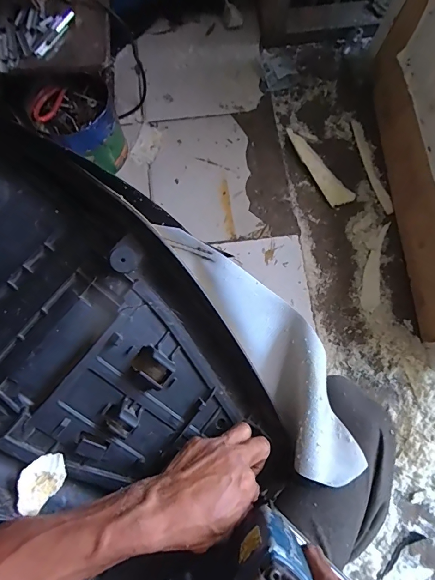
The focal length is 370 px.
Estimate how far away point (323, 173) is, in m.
0.78
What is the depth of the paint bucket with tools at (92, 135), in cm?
71.7
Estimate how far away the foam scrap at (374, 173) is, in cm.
79.8
